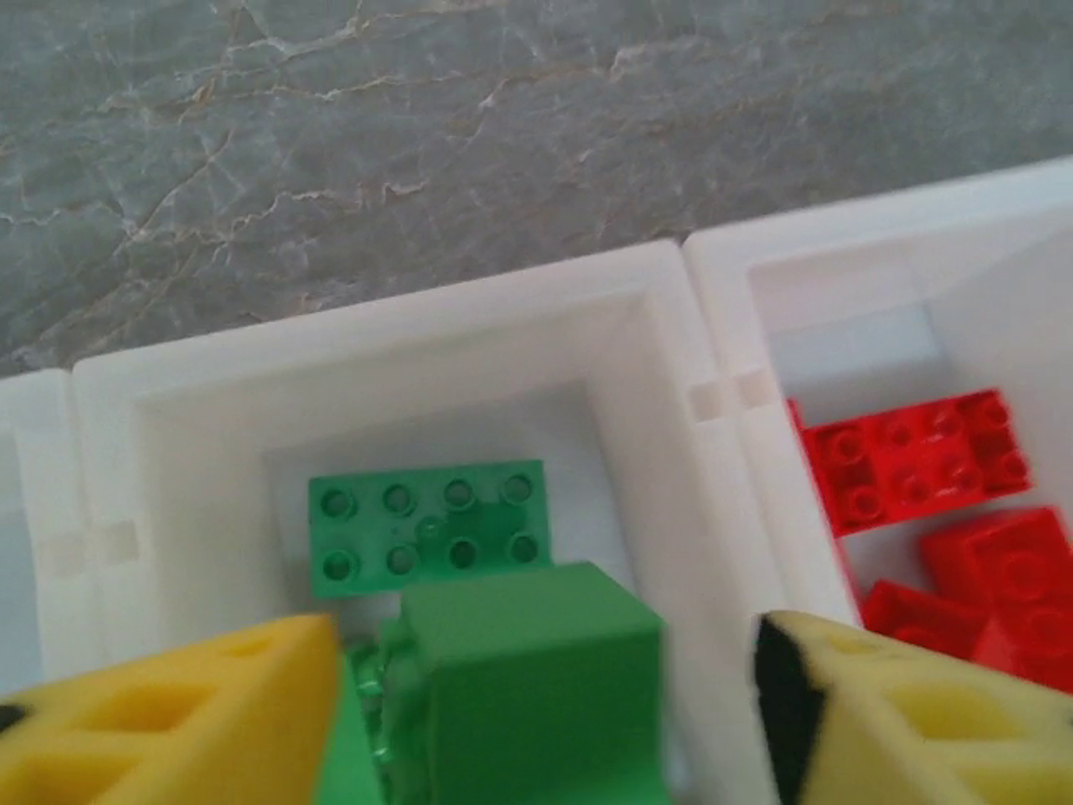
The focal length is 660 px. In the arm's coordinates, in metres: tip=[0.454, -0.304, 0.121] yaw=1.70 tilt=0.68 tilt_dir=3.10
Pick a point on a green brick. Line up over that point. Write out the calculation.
Green brick: at (528, 663)
Where the gripper would land: (536, 648)
Offset right in the picture: about -0.001 m
Offset up in the picture: about -0.002 m
Picture right, in the arm's axes = (cos(yaw), sin(yaw)) = (cos(1.70), sin(1.70)) = (-0.129, 0.992)
Picture up, in the arm's axes = (-sin(yaw), cos(yaw)) = (-0.992, -0.129)
Move = offset right * picture right + offset up * picture up = -0.001 * (-0.129, 0.992) + (-0.002) * (-0.992, -0.129) = (0.002, -0.001) m
New position = tip + move = (0.454, -0.304) + (0.002, -0.001) = (0.456, -0.305) m
Length of the move = sqrt(0.002^2 + (-0.001)^2) = 0.002 m
Lined up before moving (within 0.02 m)? 0.002 < 0.02, so yes
